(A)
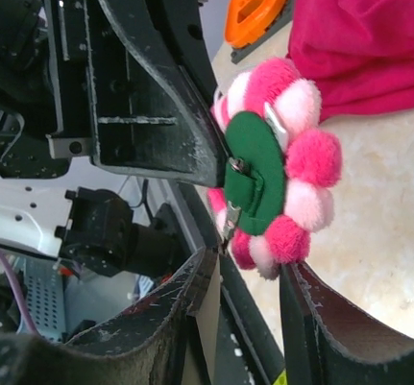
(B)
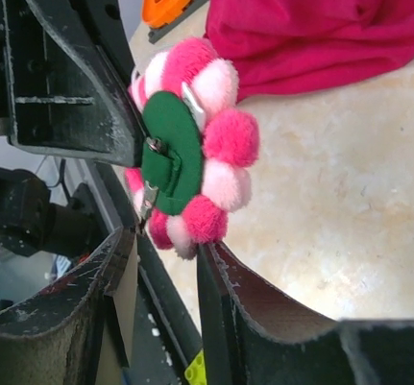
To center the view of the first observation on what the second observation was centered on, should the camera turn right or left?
Right.
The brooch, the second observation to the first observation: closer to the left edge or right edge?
Right edge.
